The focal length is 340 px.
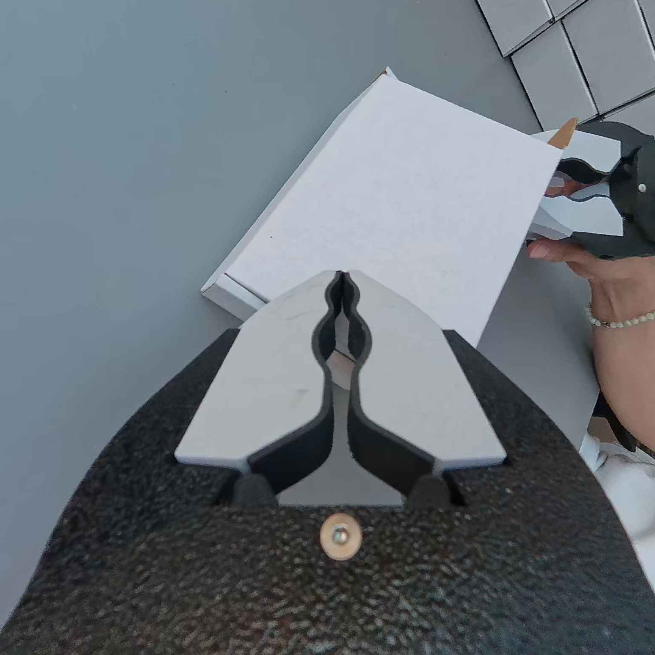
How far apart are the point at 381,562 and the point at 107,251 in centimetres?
17.5

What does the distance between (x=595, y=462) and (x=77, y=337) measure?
1.811 feet

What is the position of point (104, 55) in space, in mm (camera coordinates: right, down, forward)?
(-111, -138, 166)

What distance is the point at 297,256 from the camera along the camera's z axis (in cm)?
14.7

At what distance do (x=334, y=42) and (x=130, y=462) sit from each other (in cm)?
29.5

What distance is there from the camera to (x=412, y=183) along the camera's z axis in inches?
6.52

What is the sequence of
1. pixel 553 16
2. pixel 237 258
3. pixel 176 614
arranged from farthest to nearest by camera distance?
1. pixel 553 16
2. pixel 237 258
3. pixel 176 614

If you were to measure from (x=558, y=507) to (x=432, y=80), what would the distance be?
1.155ft

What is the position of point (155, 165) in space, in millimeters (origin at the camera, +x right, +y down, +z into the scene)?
(-89, -86, 176)

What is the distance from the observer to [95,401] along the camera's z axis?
0.16 meters

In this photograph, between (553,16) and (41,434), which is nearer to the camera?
(41,434)

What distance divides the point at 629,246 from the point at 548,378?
0.554ft

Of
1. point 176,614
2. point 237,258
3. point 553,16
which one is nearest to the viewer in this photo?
point 176,614

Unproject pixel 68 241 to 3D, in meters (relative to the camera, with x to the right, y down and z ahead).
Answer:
(-0.116, -0.040, 0.157)

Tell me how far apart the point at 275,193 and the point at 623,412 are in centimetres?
47.3

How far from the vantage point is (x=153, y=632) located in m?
0.04

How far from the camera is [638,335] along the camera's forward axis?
341mm

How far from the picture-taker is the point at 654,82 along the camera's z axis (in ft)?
0.97

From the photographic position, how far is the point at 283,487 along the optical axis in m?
0.08

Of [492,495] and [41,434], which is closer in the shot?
[492,495]

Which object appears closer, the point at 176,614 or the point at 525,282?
the point at 176,614

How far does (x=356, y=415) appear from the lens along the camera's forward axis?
0.241ft

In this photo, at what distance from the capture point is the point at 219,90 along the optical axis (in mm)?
194
